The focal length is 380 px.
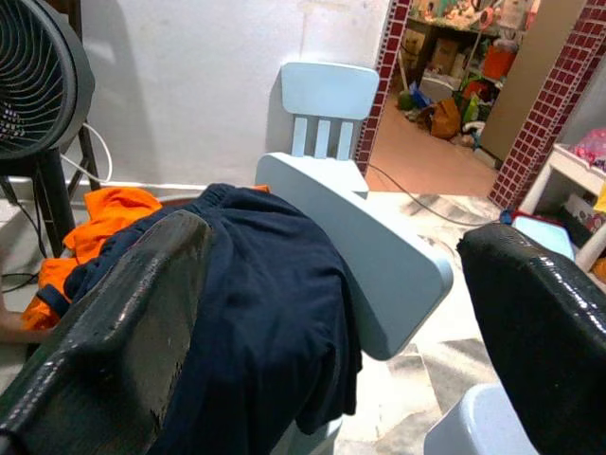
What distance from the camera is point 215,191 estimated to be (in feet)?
1.873

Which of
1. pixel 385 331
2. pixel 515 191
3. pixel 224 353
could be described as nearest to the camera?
pixel 224 353

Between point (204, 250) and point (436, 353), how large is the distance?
121.7 cm

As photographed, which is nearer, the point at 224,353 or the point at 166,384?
the point at 166,384

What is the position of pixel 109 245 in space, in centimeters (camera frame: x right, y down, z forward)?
(-21.2, 2.3, 41.2)

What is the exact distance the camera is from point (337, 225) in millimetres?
558

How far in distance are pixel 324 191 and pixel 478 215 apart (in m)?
1.587

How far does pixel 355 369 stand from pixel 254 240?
21.5cm

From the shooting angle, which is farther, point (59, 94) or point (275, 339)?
point (59, 94)

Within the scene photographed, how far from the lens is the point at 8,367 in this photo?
931 mm

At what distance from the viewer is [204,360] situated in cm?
33.2

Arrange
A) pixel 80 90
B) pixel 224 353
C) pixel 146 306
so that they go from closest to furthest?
pixel 146 306 < pixel 224 353 < pixel 80 90

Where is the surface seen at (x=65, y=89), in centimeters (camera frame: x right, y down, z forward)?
(-36.5, -20.6, 57.8)

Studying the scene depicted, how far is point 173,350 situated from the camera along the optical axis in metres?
0.077

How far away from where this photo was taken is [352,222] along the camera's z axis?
0.539m

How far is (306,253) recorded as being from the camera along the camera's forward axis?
1.646 feet

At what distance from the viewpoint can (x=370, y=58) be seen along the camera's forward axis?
4.724 feet

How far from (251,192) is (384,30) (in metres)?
1.113

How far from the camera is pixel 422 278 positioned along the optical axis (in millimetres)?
470

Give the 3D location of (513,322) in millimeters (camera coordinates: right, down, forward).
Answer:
(44, 20, 78)

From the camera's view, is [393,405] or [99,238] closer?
[99,238]

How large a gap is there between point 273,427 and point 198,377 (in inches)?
4.69

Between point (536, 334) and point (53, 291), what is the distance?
0.417 metres
